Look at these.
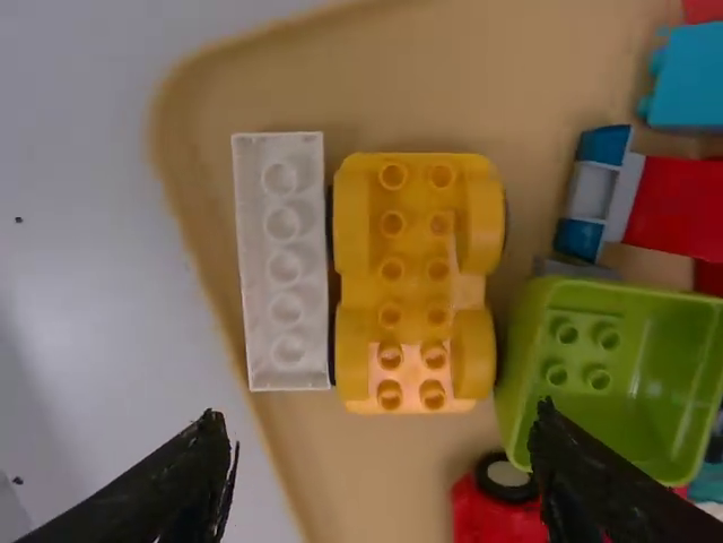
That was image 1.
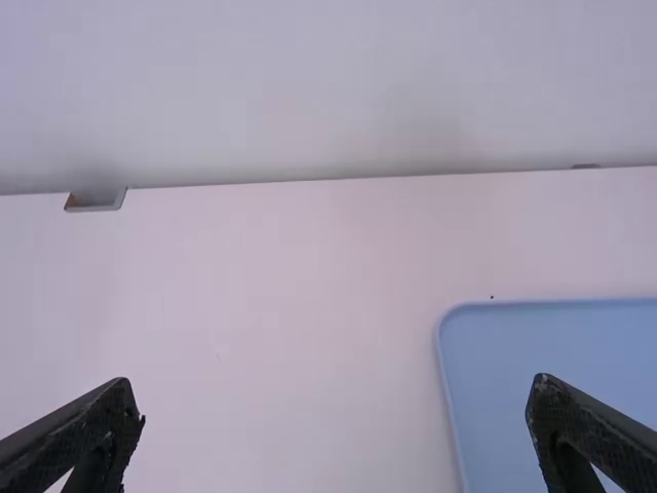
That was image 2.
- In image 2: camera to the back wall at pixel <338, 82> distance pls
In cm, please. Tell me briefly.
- Around 38.6 cm.
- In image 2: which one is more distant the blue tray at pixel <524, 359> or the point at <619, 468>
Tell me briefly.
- I think the blue tray at pixel <524, 359>.
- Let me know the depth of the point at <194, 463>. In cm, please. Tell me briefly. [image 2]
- Roughly 29.4 cm.
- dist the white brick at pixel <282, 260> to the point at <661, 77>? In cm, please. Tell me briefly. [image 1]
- Somewhere around 15.3 cm.
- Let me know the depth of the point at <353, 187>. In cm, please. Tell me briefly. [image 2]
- 45.6 cm.
